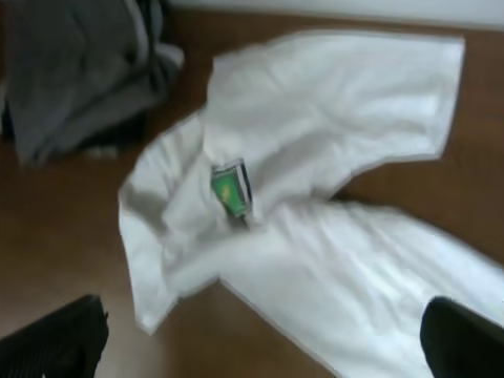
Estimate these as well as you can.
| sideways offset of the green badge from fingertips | 4.3cm left. |
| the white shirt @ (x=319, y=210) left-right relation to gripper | Right. |
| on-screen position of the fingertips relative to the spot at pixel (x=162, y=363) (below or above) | Above. |
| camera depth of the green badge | 45.1cm. |
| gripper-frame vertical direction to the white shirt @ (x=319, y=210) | Down. |
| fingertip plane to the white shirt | 27.1cm. |
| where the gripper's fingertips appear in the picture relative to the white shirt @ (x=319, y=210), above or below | Below. |
